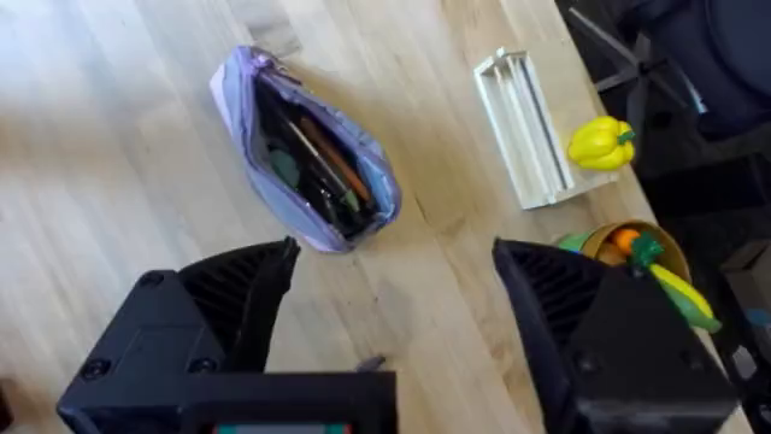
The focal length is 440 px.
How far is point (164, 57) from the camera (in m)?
0.43
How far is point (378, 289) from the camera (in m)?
0.47
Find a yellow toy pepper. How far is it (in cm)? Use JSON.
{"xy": [601, 142], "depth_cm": 46.8}
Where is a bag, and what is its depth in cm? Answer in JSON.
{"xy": [306, 152], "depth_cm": 42.4}
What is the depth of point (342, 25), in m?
0.50
